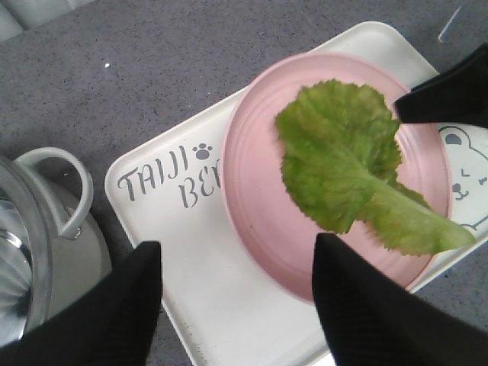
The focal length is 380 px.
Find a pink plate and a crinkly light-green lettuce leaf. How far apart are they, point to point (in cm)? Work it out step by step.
Pink plate: at (275, 232), depth: about 29.8 cm
Crinkly light-green lettuce leaf: at (338, 129), depth: about 29.5 cm
Gap in the image plane: about 9.4 cm
Depth gap = 29.8 - 29.5 = 0.3 cm
Straight-line distance = sqrt(gap in the image plane^2 + depth gap^2) = sqrt(9.4^2 + 0.3^2) = 9.4 cm
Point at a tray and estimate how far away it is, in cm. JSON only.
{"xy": [232, 316], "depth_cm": 34.8}
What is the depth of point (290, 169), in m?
0.294
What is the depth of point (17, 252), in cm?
32.8
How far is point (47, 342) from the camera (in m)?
0.065
